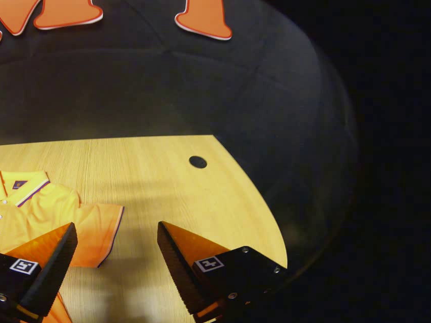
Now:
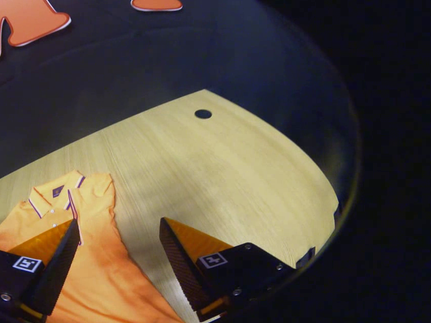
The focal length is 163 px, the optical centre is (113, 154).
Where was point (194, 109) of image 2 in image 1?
[191, 153]
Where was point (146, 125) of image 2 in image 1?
[135, 152]
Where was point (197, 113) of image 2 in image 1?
[192, 158]
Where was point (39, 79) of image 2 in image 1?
[49, 68]
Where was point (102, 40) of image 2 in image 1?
[129, 50]
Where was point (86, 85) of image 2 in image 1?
[92, 90]
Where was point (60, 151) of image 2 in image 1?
[41, 145]
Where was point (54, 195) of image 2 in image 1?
[14, 187]
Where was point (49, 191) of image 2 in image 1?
[12, 180]
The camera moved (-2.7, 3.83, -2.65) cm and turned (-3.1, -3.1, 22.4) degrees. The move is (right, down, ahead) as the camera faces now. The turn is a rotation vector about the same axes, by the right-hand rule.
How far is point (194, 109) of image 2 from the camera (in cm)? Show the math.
Same point in image 1: (191, 153)
Lens distortion: too large to triangulate
Depth by eye ≈ 45.7 cm
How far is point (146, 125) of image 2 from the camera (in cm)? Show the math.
Same point in image 1: (135, 152)
Lens distortion: small
With the camera's turn undone = (135, 152) rotated by (3.1, 3.1, -22.4) degrees = (140, 133)
Disparity in y = 133 - 125 = 8 px, too small to triangulate
Depth by eye ≈ 47.3 cm
